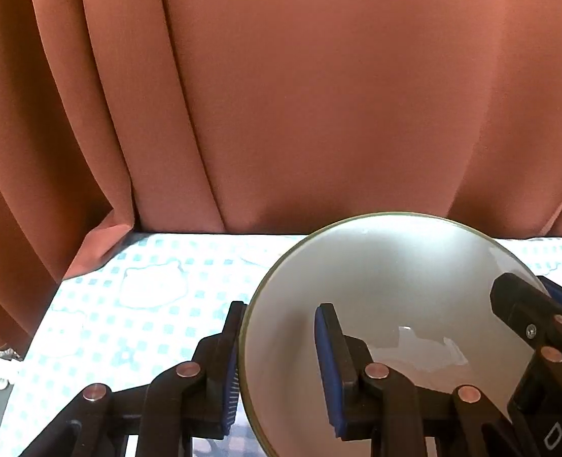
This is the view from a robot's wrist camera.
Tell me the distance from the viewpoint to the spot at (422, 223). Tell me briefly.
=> That's 13.2 centimeters.
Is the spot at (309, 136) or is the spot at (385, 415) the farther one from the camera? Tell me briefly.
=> The spot at (309, 136) is the farther one.
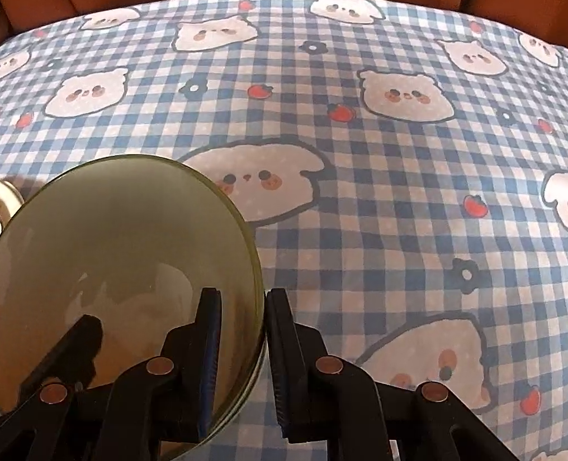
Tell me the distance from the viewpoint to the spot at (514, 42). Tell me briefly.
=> That's 38.2 centimeters.
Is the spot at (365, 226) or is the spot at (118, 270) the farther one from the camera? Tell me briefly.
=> The spot at (365, 226) is the farther one.
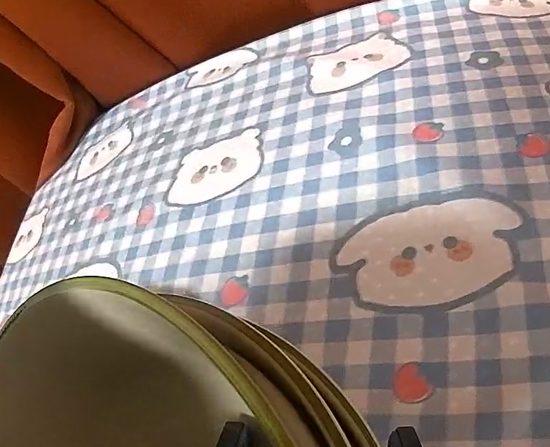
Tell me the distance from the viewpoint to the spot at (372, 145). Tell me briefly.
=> That's 32.4 centimeters.
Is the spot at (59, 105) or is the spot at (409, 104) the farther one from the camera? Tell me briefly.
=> The spot at (59, 105) is the farther one.
